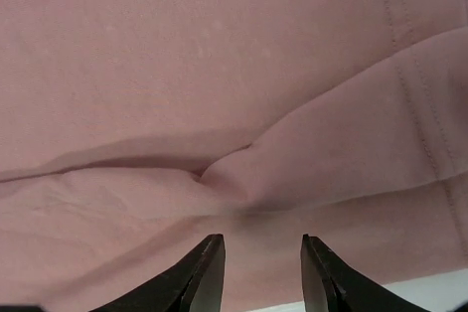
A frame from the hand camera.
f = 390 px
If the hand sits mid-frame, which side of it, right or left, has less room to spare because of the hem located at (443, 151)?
right

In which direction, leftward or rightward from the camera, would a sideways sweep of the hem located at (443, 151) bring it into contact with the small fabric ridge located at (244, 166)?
leftward

